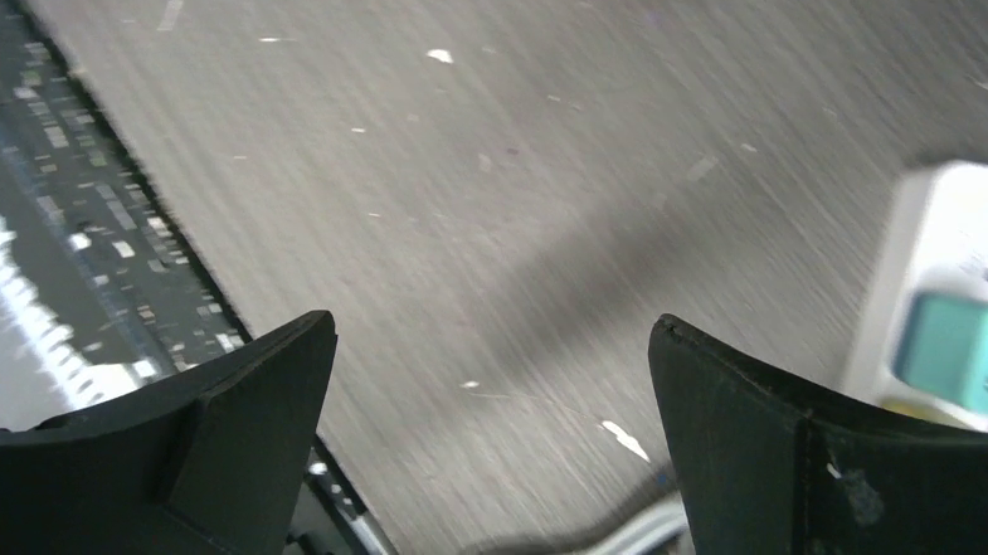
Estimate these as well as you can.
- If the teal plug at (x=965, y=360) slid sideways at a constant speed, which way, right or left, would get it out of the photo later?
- Left.
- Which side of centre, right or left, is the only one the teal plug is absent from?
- Left.
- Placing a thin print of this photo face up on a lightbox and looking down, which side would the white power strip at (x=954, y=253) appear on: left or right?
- Right.
